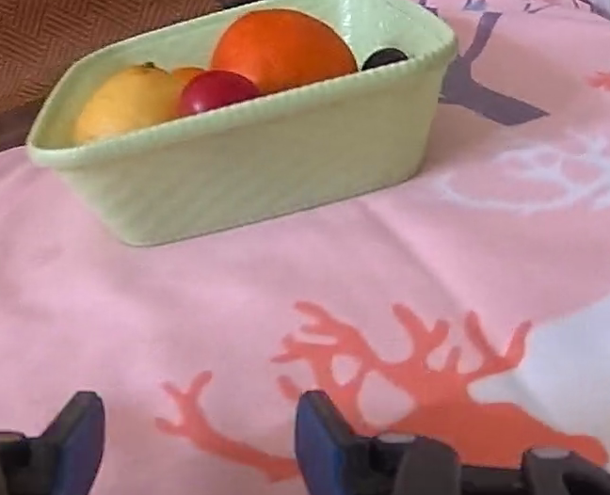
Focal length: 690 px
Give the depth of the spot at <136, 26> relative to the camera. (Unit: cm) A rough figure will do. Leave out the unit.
50

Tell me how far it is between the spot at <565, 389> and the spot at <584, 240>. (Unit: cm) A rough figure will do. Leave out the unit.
6

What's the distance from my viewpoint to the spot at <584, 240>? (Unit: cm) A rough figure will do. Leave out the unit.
22

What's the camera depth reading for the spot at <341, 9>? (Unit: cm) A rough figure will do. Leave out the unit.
37

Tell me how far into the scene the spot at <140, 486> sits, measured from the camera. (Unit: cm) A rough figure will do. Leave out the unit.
17

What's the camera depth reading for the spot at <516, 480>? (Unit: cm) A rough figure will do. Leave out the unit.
9

